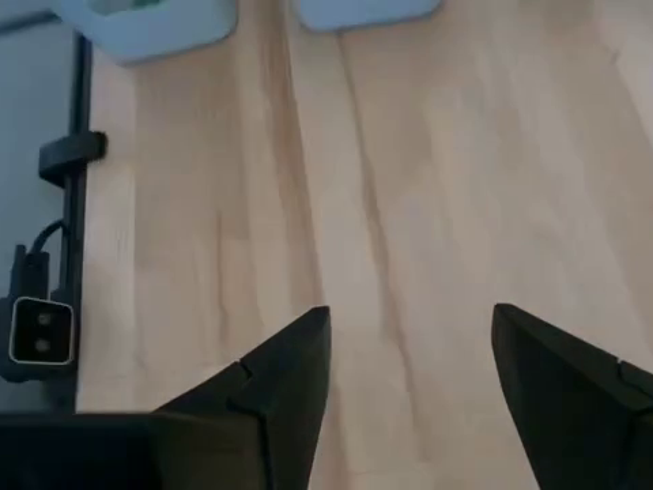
pixel (124, 115) depth from viewpoint ... 39.1 centimeters.
pixel (567, 466) depth from viewpoint ... 7.0 centimeters.
pixel (464, 452) depth from viewpoint ... 24.4 centimeters.
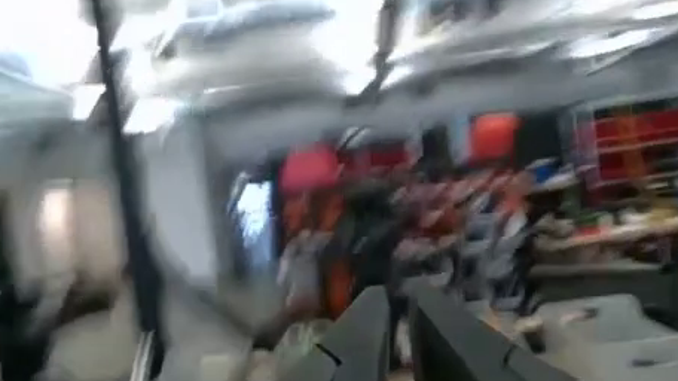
pixel (559, 127) depth from viewpoint ... 390.3 centimeters.
pixel (6, 88) depth from viewpoint ... 329.0 centimeters.
pixel (201, 185) depth from viewpoint ... 376.4 centimeters.
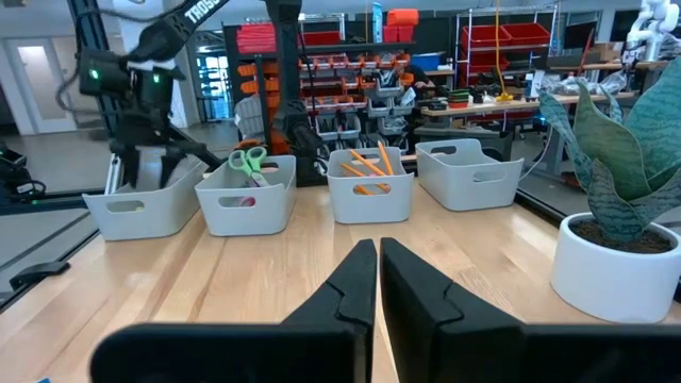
pixel (85, 35) depth from viewpoint ... 60.7 centimeters.
pixel (346, 72) depth from viewpoint ... 232.2 centimeters.
pixel (114, 120) depth from viewpoint ... 65.9 centimeters.
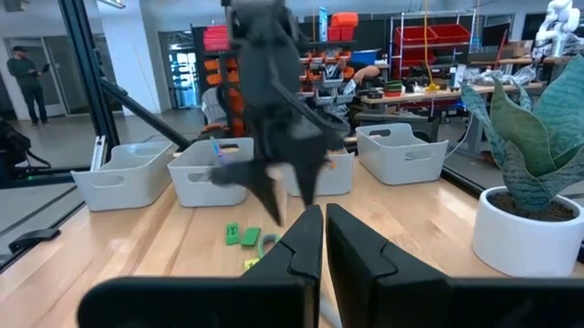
pixel (110, 48) depth from viewpoint ... 428.1 centimeters.
pixel (499, 234) depth from viewpoint ... 32.8 centimeters.
pixel (65, 296) depth from viewpoint ... 34.0 centimeters.
